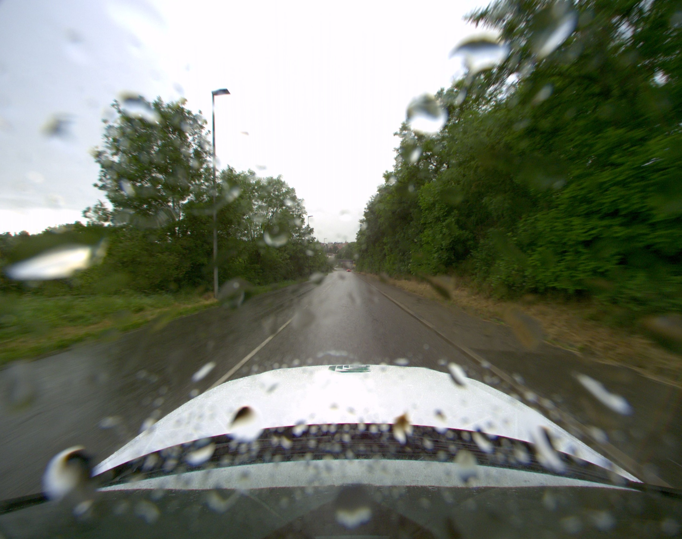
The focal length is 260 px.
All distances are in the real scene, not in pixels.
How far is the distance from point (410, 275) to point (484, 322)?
48.0 feet

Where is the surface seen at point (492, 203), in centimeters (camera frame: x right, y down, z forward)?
(501, -216, 869)

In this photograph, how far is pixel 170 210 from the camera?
13476 mm

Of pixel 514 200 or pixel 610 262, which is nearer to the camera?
pixel 610 262

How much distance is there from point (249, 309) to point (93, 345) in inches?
184

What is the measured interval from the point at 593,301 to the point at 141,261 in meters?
15.1

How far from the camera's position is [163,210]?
12391 mm

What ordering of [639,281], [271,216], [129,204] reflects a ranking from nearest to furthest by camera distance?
1. [639,281]
2. [129,204]
3. [271,216]

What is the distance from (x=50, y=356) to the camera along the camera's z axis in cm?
491

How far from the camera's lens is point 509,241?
7.69 meters

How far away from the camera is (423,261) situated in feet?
54.9

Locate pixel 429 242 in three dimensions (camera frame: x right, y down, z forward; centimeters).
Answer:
(531, -158, 1626)

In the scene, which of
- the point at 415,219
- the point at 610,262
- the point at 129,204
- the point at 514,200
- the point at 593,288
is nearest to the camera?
the point at 593,288

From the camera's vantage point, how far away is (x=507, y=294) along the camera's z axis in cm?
824

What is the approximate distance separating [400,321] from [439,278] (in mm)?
8479

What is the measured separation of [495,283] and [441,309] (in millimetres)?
2087

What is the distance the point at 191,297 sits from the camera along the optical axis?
1168cm

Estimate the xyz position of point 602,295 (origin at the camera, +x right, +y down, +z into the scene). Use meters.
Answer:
(5.22, 0.56, 5.19)

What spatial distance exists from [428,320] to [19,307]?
10555 mm

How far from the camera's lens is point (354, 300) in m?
12.3

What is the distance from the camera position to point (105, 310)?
24.1 ft

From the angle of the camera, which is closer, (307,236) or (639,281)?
(639,281)

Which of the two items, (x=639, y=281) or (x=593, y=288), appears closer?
(x=639, y=281)
